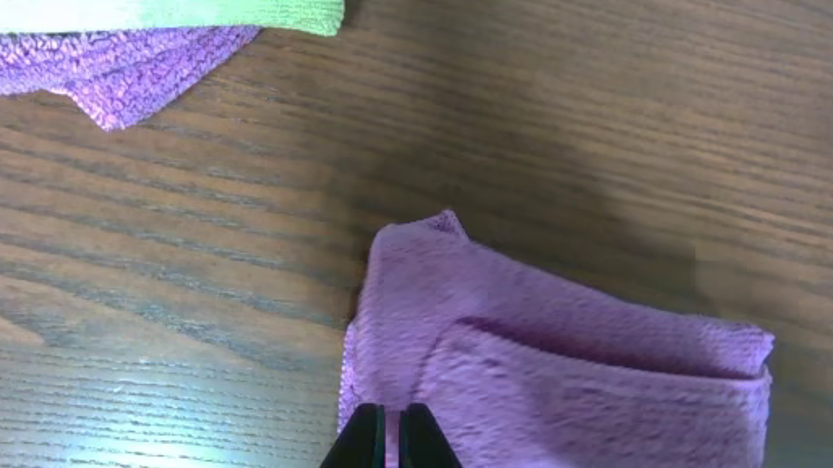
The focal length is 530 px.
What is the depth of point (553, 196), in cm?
22.4
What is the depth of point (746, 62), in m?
0.245
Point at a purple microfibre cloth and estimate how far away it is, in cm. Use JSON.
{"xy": [595, 394], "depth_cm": 15.5}
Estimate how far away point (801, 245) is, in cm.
24.4
